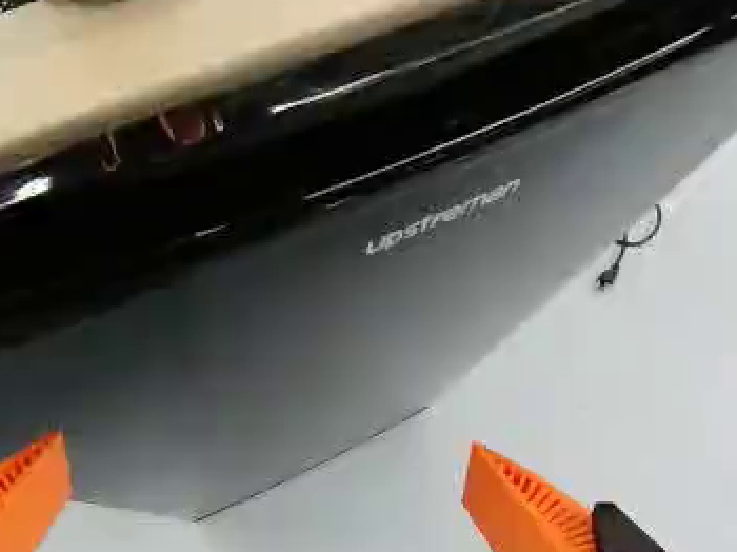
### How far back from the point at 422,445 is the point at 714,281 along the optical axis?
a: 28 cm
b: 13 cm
a

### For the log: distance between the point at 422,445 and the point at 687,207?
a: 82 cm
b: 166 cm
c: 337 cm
a

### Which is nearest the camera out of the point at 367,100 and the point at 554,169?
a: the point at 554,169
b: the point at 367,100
b

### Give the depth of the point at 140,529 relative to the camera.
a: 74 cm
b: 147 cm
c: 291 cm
a

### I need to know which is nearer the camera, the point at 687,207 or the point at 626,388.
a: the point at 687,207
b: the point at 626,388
b

